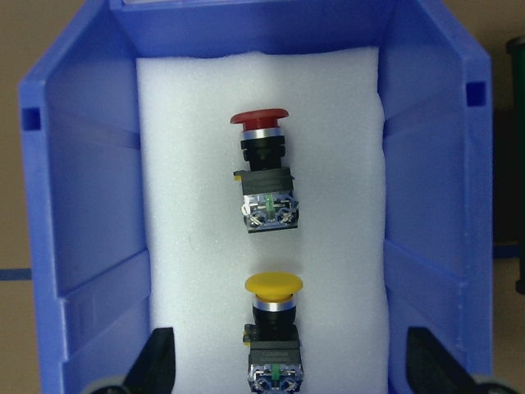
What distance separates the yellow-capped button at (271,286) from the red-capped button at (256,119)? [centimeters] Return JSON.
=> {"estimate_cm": 10.8}
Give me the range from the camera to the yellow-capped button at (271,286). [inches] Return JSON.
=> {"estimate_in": 9.8}
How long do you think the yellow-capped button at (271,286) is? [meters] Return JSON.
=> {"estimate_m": 0.038}
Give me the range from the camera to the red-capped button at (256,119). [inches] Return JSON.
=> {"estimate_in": 9.4}
